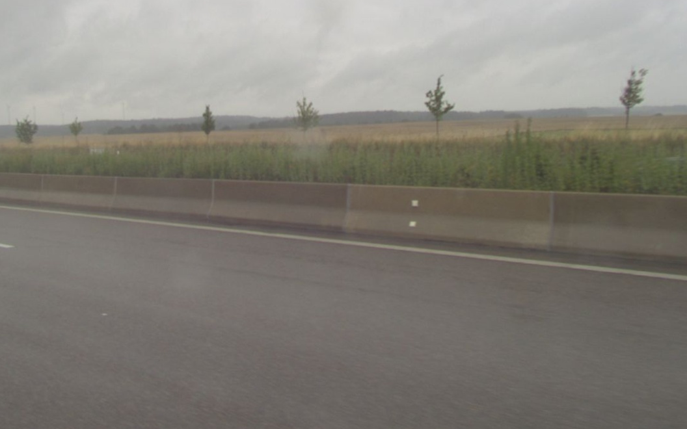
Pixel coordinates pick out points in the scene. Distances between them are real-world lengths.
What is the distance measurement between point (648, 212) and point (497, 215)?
201 centimetres

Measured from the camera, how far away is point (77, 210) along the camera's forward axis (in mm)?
16518

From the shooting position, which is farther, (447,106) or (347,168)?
(447,106)

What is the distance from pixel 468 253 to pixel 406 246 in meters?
1.06

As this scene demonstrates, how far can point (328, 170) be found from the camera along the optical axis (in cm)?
1301

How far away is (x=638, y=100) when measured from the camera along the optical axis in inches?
1287

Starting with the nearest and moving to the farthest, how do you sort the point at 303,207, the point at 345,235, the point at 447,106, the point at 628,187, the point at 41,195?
the point at 628,187
the point at 345,235
the point at 303,207
the point at 41,195
the point at 447,106

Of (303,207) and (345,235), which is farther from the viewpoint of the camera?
(303,207)

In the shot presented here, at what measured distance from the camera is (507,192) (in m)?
10.9

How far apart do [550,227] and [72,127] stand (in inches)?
2308

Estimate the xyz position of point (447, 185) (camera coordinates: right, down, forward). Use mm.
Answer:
(1760, -499, 11618)

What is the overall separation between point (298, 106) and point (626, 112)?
19728 millimetres

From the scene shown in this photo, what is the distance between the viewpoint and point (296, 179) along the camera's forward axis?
518 inches

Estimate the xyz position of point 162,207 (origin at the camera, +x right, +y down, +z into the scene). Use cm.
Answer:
(-420, -12, 1471)

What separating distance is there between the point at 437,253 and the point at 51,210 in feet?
38.8

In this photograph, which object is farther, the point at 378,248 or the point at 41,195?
the point at 41,195

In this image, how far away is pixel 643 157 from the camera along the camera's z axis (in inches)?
392

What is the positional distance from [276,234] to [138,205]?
14.4 ft

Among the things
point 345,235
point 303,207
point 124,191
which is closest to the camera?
point 345,235

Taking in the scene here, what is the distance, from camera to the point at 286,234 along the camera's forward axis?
12.2m

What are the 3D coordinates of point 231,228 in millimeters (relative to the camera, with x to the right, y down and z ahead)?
(-2244, 287, 12944)

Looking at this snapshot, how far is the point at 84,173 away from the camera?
17.1m

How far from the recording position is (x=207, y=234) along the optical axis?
1181cm
